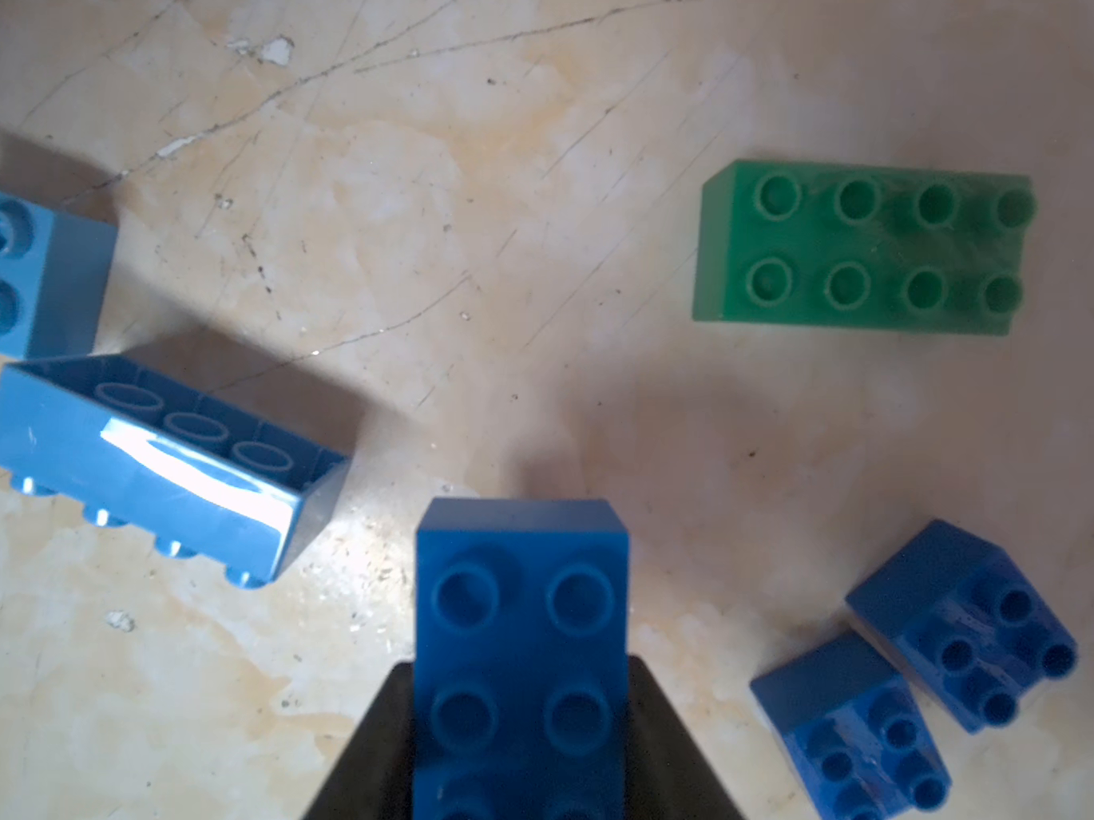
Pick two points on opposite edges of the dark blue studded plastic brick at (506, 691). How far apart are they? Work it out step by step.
True span ~ 3.0 cm
Edges: (415, 691), (626, 693)
Span in pixels = sqrt((626 - 415)**2 + (693 - 691)**2) = 211 px
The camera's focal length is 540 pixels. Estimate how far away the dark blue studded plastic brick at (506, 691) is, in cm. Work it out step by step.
Depth = focal length * true span / span in pixels = 540 * 3.0 / 211 = 7.7 cm
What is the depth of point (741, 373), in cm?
13.7
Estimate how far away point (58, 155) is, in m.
0.131
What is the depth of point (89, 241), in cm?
12.5
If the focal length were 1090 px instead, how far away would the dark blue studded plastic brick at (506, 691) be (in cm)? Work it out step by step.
Depth = focal length * true span / span in pixels = 1090 * 3.0 / 211 = 15.5 cm
